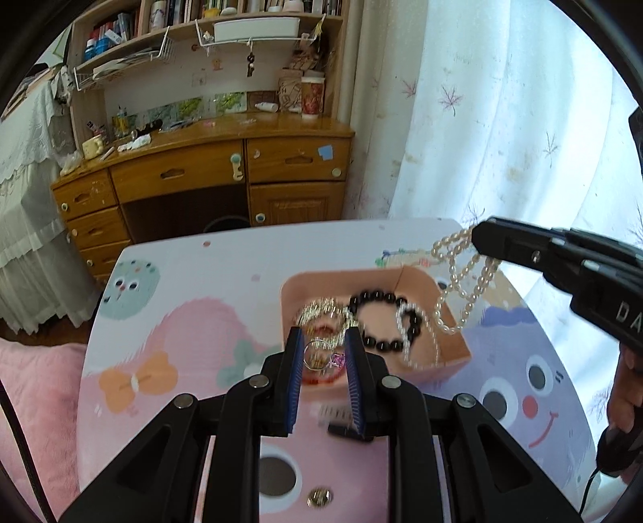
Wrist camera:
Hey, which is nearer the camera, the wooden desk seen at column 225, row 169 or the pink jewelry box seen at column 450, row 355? The pink jewelry box
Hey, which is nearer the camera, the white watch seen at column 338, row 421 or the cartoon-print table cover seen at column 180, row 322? The white watch
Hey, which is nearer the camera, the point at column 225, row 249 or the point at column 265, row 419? The point at column 265, row 419
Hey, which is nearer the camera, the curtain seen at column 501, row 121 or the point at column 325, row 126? The curtain seen at column 501, row 121
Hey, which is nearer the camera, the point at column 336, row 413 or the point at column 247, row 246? The point at column 336, row 413
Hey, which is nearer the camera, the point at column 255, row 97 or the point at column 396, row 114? The point at column 396, row 114
